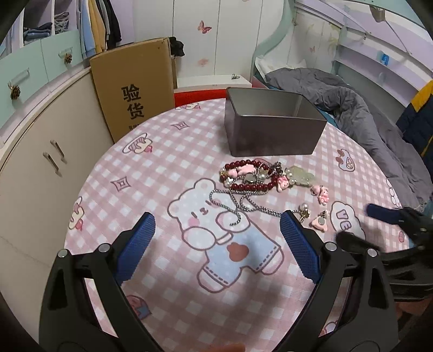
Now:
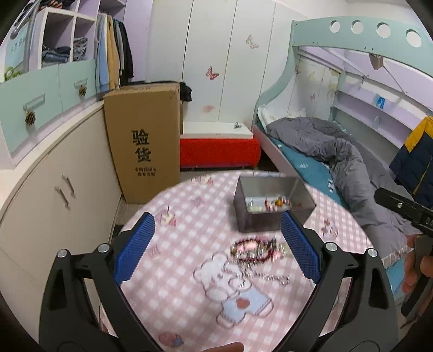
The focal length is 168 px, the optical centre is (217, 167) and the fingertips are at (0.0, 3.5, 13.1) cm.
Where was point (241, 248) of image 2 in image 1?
[233, 172]
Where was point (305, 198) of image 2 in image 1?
[312, 114]
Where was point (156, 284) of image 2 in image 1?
[120, 225]
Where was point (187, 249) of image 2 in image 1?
[162, 176]
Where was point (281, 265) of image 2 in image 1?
[290, 196]
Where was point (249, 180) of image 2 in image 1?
[240, 92]
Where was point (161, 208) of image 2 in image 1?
[138, 137]
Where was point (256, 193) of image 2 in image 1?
[251, 111]
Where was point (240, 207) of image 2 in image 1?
[231, 128]
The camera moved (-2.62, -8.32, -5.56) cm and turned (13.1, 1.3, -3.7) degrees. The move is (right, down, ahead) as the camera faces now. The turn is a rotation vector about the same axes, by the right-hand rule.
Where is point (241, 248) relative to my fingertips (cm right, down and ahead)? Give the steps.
Same point in image 1: (233, 172)
Lens distortion: too large to triangulate
Depth by eye ≈ 26.3 cm
Right of the camera ≈ 4.0 cm
Down from the camera ≈ 14.1 cm
From the fingertips = (right, down, depth) − fingertips = (4.0, 14.1, 26.3) − (0.0, 3.5, 13.1) = (4.0, 10.6, 13.2) cm
If I closed now, would that point be between the fingertips? no
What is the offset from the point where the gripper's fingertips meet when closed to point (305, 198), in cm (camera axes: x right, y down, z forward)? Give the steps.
Same point in image 1: (312, 114)
Lens distortion: too large to triangulate
Depth by eye ≈ 30.9 cm
Right of the camera ≈ 18.1 cm
Down from the camera ≈ 6.5 cm
From the fingertips = (right, down, depth) − fingertips = (18.1, 6.5, 30.9) − (0.0, 3.5, 13.1) = (18.1, 3.0, 17.8) cm
If I closed now, would that point be between the fingertips? no
